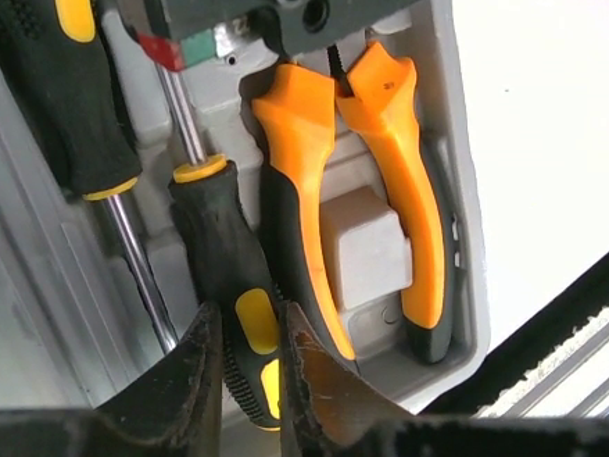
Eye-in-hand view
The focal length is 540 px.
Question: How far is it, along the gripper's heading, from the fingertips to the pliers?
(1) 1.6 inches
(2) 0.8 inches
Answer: (1)

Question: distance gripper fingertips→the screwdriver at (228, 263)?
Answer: 0.8 inches

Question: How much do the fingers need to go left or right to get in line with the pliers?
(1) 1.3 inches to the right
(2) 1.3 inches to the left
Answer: (1)

